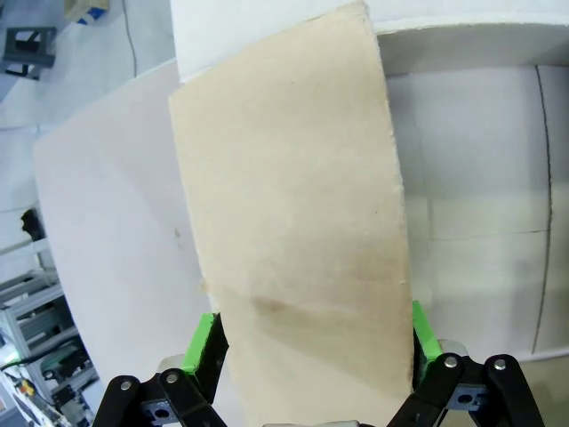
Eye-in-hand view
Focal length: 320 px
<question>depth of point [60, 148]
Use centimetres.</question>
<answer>I'd say 38.0cm.</answer>
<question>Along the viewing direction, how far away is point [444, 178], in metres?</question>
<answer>About 0.216m.</answer>
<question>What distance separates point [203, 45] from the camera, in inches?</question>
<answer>Around 6.3in.</answer>
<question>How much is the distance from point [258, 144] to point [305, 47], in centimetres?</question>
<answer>roughly 4.5cm</answer>
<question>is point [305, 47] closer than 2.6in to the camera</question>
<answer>No</answer>
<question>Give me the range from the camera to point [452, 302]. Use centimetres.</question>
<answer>Close to 23.3cm.</answer>
